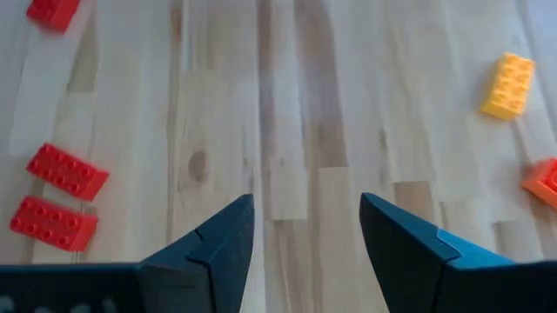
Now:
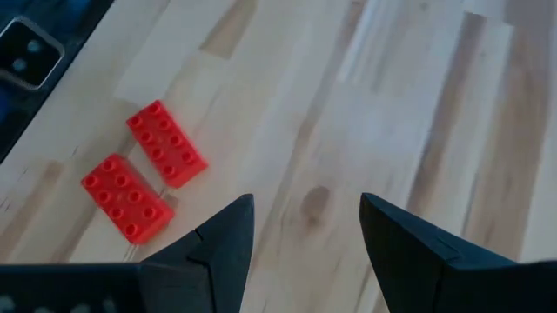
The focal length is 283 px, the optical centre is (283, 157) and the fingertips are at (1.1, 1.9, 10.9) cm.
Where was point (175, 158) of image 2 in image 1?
[77, 177]
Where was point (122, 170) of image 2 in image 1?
[38, 204]
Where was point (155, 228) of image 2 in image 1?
[85, 233]
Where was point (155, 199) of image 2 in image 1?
[74, 213]
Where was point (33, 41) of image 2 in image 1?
out of view
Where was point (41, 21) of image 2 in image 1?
out of view
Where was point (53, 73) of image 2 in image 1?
out of view
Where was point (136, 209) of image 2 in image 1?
[61, 225]
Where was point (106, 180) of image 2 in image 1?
[28, 216]
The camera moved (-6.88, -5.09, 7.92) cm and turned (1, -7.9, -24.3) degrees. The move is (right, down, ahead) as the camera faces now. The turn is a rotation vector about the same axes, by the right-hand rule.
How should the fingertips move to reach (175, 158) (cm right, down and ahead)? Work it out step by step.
In image 1: (77, 177)
Lens distortion: small
Without the rotation = (77, 177) rotated by (-1, 7.9, 24.3) degrees = (139, 108)
Parallax in y = 108 - 158 = -50 px
Pixels from centre = 108 - 157 = -49 px
Depth = (focal length * move down - pixels from centre * move ahead) / parallax = (283 * (-5.09) - (-49) * 7.92) / (-50) = (-1440.47 - (-388.08)) / (-50) = -1052.39 / (-50) = 21.0 cm
Right of the camera = (x - centre x) * depth / focal length = (175 - 283) * 21.0 / 283 = -8.0 cm
Down from the camera = (y - centre y) * depth / focal length = (158 - 157) * 21.0 / 283 = 0.1 cm
Offset = (right, down, depth) - fingertips = (-8.0, 0.1, 21.0) - (1.1, 1.9, 10.9) = (-9.1, -1.8, 10.1) cm
Between the fingers? no
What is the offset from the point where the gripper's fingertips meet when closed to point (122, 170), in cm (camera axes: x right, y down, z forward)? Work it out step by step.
In image 1: (38, 204)
Lens distortion: small
Without the rotation = (38, 204) rotated by (-1, 7.9, 24.3) degrees = (100, 117)
Parallax in y = 117 - 170 = -53 px
Pixels from centre = 117 - 157 = -40 px
Depth = (focal length * move down - pixels from centre * move ahead) / parallax = (283 * (-5.09) - (-40) * 7.92) / (-53) = (-1440.47 - (-316.8)) / (-53) = -1123.67 / (-53) = 21.2 cm
Right of the camera: about -12.3 cm
Down from the camera: about 1.0 cm
Offset = (right, down, depth) - fingertips = (-12.3, 1.0, 21.2) - (1.1, 1.9, 10.9) = (-13.4, -0.9, 10.3) cm
Between the fingers? no
